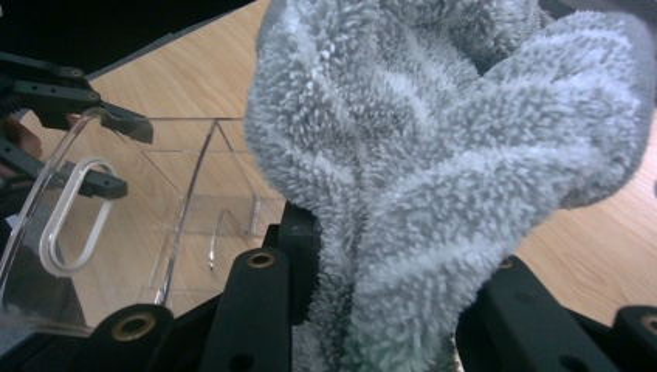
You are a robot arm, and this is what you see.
Find the distance between the surface at column 377, row 247 and the camera. Give it in cm. Leave out the unit. 7.0
I'd like to know which is nearer the camera: the surface at column 160, row 285 or the surface at column 209, row 96. surface at column 160, row 285
Estimate how far from the lens the surface at column 597, row 241 is. Give it in cm. Leave out the unit. 30.7
From this vantage point, how far off is the surface at column 535, row 299? Give it in cm. Leave out the unit. 6.0
How far off is the surface at column 400, row 95 from whoever took this picture? Give it in cm. Leave out the unit. 7.6
So how far away from us is the surface at column 437, row 217 in this picture? Give it in cm. Leave out the unit. 6.4
